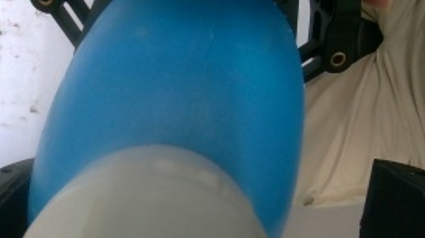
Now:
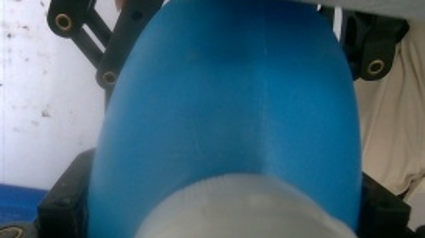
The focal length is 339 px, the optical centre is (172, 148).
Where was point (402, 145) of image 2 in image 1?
[379, 147]
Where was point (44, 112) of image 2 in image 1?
[32, 108]
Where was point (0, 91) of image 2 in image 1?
out of view
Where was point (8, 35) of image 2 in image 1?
out of view
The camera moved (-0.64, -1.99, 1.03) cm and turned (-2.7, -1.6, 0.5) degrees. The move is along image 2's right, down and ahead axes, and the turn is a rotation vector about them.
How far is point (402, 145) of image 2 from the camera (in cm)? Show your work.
Same point in image 1: (379, 147)
Lens distortion: small
Corrected for the turn = (379, 147) rotated by (2.7, 1.6, -0.5) degrees = (392, 129)
Disparity in y = 129 - 145 = -16 px
Pixels from centre = 129 - 148 = -19 px
Depth = (focal length * move down - pixels from centre * move ahead) / disparity = (339 * (-1.99) - (-19) * 1.03) / (-16) = (-674.61 - (-19.57)) / (-16) = -655.04 / (-16) = 40.9 cm
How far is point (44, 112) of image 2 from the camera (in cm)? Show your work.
Same point in image 1: (32, 108)
Lens distortion: small
Corrected for the turn = (32, 108) rotated by (2.7, 1.6, -0.5) degrees = (42, 93)
Disparity in y = 93 - 112 = -19 px
Pixels from centre = 93 - 148 = -55 px
Depth = (focal length * move down - pixels from centre * move ahead) / disparity = (339 * (-1.99) - (-55) * 1.03) / (-19) = (-674.61 - (-56.65)) / (-19) = -617.96 / (-19) = 32.5 cm
